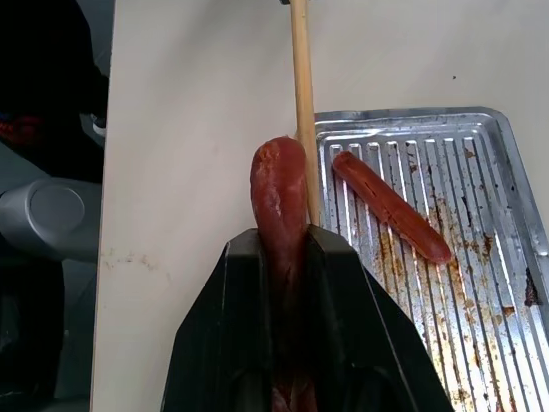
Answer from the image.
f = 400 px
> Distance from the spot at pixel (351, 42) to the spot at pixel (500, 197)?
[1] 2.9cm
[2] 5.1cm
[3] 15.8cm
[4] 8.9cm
3
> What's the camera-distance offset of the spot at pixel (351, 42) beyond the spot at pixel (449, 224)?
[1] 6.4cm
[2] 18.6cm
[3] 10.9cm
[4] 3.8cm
1
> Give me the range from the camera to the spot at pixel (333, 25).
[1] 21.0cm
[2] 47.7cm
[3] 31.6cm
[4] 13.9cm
3
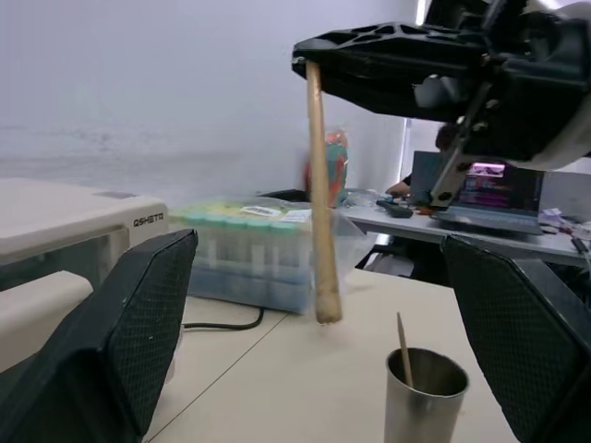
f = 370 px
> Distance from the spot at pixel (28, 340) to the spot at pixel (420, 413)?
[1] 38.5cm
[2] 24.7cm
2
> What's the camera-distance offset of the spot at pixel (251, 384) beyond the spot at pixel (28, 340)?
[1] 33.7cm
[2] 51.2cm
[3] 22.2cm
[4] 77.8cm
3
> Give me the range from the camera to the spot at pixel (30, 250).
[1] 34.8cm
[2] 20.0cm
2
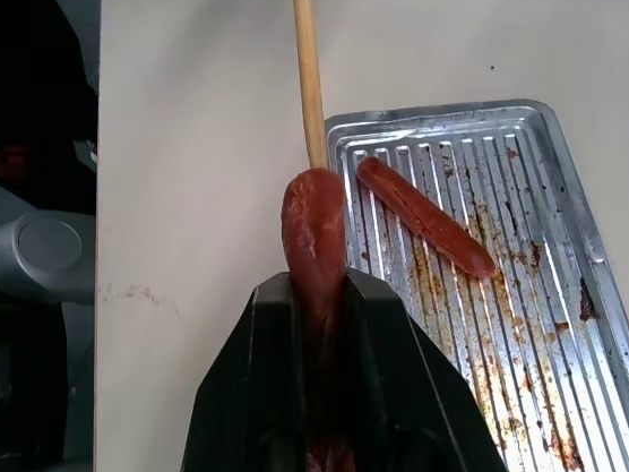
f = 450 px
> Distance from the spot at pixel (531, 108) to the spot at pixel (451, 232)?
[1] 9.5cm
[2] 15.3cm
1
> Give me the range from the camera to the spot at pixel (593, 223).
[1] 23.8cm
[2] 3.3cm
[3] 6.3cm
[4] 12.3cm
1
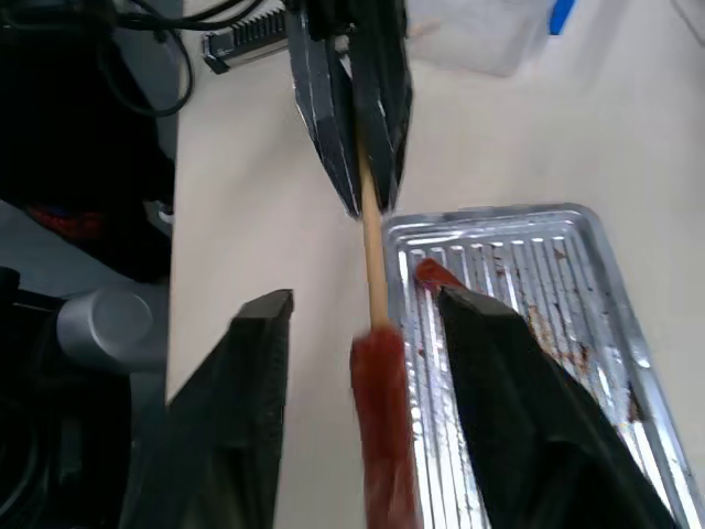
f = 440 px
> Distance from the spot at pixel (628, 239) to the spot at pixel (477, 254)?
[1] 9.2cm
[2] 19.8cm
1
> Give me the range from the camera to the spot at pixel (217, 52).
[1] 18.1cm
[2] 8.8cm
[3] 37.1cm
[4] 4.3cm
3
